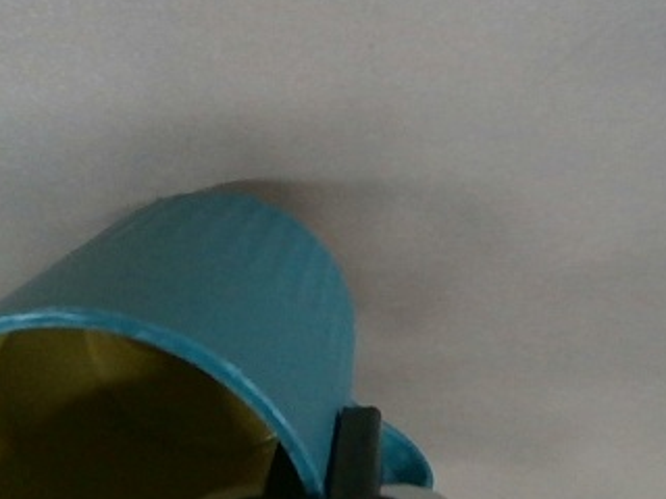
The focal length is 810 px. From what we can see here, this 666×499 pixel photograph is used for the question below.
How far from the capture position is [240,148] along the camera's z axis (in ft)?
0.708

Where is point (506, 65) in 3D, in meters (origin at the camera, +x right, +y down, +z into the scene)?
(0.045, -0.047, 0.200)

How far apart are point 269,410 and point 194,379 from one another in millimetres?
99

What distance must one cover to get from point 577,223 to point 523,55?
47 millimetres

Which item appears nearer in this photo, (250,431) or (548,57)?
(548,57)

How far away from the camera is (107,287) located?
143 millimetres

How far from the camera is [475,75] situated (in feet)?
0.662

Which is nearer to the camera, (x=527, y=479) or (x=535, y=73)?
(x=535, y=73)

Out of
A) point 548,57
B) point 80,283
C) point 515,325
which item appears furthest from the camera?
point 515,325

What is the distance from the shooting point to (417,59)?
0.202 metres

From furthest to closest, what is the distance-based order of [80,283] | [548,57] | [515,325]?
[515,325] > [548,57] > [80,283]

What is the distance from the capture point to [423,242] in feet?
0.710

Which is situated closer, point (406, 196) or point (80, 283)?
point (80, 283)

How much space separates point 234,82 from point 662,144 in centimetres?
11.3

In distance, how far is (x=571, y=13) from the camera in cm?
19.5

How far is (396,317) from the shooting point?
0.746 feet

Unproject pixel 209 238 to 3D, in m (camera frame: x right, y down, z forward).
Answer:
(-0.027, -0.003, 0.180)

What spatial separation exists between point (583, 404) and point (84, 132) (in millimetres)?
156

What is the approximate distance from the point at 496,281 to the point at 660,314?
4.6 cm

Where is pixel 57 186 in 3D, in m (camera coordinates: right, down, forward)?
(-0.076, -0.018, 0.226)

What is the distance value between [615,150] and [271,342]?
10.9 cm

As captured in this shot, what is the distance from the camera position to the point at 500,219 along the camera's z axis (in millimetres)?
215

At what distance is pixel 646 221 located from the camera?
209mm
